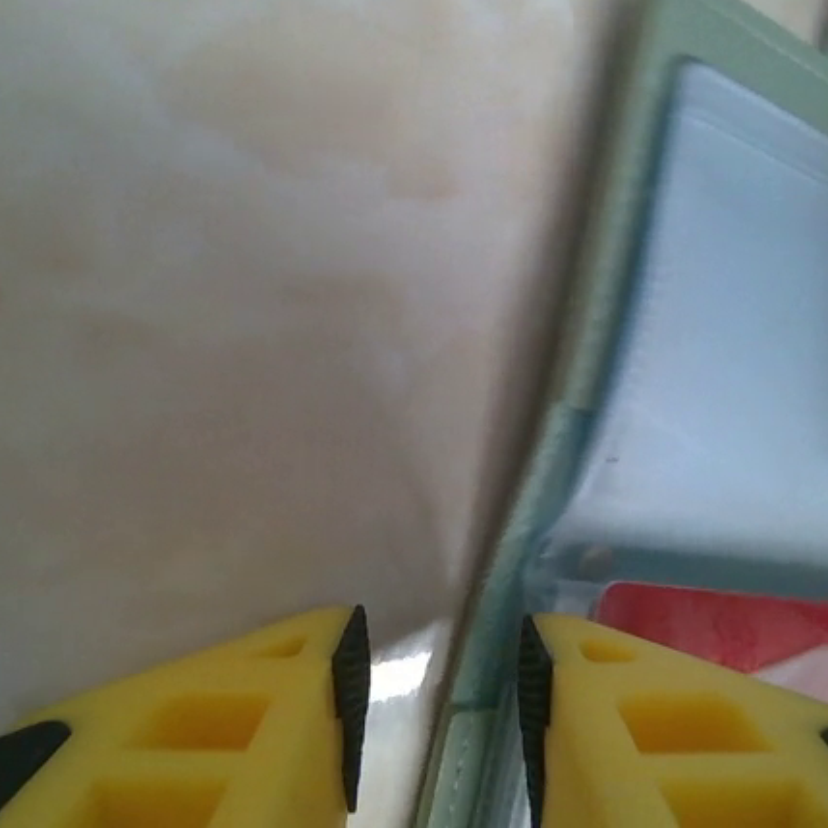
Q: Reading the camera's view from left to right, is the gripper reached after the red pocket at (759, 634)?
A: No
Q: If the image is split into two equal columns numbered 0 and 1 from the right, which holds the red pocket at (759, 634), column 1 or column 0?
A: Column 0
